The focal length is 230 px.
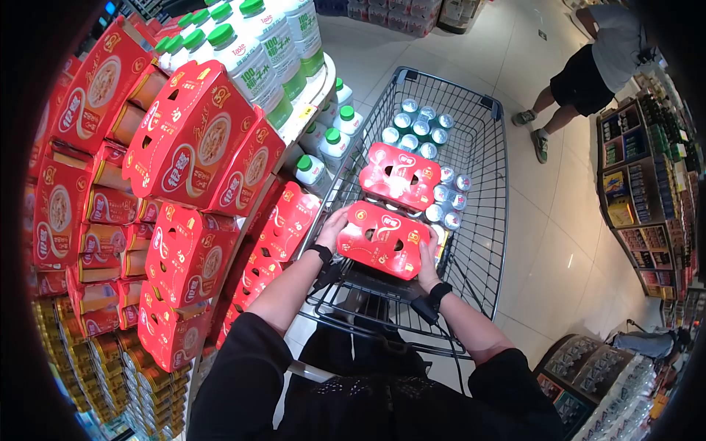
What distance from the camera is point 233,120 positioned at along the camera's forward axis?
248mm

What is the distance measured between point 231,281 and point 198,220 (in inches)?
13.98

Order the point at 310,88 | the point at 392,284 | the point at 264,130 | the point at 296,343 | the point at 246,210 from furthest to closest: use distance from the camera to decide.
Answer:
1. the point at 296,343
2. the point at 392,284
3. the point at 310,88
4. the point at 246,210
5. the point at 264,130

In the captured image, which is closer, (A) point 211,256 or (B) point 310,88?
(A) point 211,256

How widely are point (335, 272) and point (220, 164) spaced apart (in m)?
0.34

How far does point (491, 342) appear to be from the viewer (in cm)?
33.8

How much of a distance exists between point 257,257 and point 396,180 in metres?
0.42

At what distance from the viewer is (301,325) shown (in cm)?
135.2

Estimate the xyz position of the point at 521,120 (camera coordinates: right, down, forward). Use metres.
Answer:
(1.228, -0.895, 1.356)

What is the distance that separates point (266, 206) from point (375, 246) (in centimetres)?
30.4

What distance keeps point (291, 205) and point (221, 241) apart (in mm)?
237

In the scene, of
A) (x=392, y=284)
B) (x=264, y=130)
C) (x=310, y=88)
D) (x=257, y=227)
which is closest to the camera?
(x=264, y=130)

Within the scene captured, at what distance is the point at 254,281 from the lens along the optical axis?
0.56 metres

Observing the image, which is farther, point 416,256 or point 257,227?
point 257,227

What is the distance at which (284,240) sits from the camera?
1.848ft

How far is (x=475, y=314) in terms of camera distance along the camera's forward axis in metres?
0.41

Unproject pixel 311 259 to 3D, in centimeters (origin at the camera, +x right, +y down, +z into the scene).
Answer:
(-10.9, 5.4, 42.5)

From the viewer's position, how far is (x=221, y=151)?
10.12 inches

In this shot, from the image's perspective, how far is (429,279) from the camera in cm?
49.8

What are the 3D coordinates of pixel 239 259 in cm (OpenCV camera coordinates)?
(-37.0, 8.0, 57.3)

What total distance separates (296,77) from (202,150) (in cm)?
28.3

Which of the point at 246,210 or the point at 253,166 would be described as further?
the point at 246,210

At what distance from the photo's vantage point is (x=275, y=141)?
36.8 centimetres
